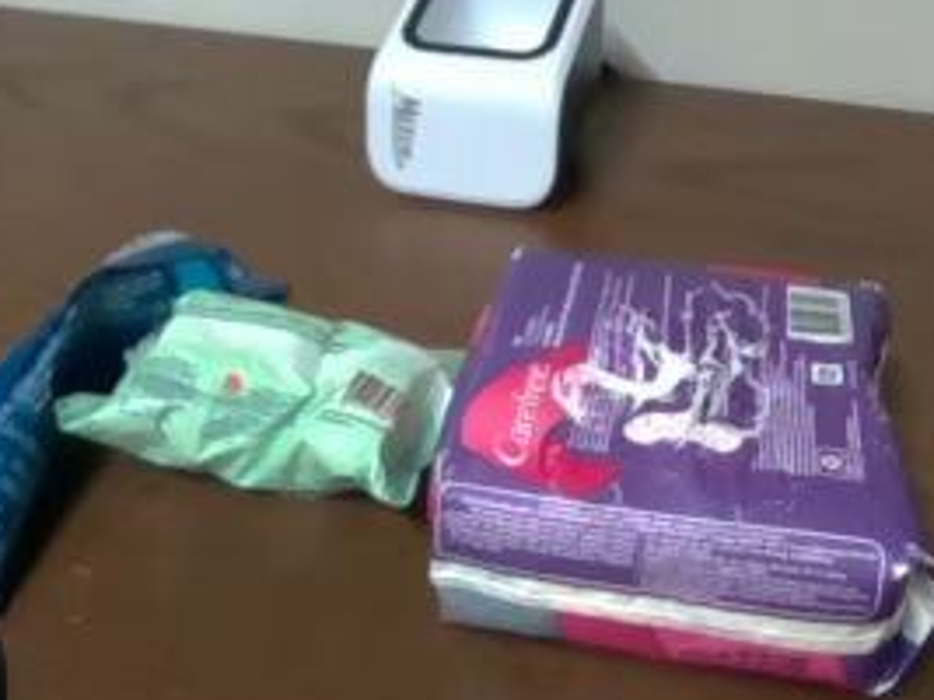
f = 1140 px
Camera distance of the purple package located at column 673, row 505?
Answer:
27.1 cm.
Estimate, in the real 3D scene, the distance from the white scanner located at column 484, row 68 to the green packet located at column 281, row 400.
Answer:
19.2 cm.
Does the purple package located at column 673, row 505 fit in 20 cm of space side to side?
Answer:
Yes.
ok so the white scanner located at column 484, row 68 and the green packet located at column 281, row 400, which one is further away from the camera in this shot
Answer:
The white scanner.
